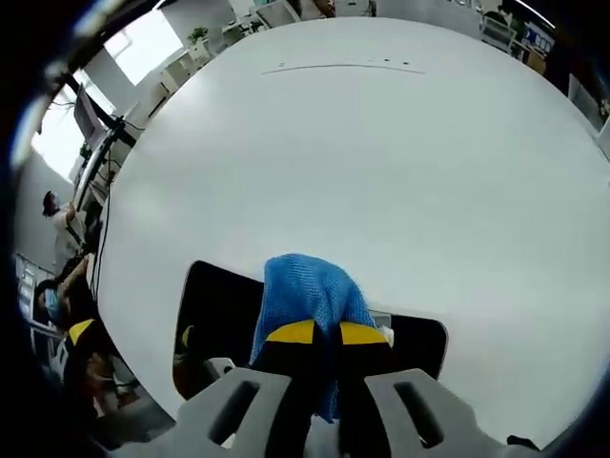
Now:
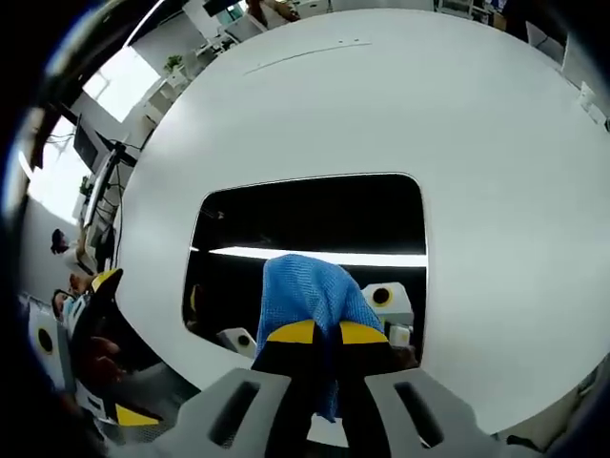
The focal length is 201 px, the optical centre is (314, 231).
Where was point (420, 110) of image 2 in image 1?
[479, 221]
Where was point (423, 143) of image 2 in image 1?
[470, 282]
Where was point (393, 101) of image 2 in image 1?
[452, 198]
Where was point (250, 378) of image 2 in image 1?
on the gripper
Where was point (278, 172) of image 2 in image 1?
hidden
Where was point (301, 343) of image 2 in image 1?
on the gripper
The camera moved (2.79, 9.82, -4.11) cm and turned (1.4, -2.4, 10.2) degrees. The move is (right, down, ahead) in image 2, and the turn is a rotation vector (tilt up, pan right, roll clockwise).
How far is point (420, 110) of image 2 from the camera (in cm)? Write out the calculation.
In image 1: (479, 221)
Lens distortion: too large to triangulate
Depth ~ 16.2 cm
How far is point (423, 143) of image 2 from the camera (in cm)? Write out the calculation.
In image 1: (470, 282)
Lens distortion: too large to triangulate
Depth ~ 14.9 cm
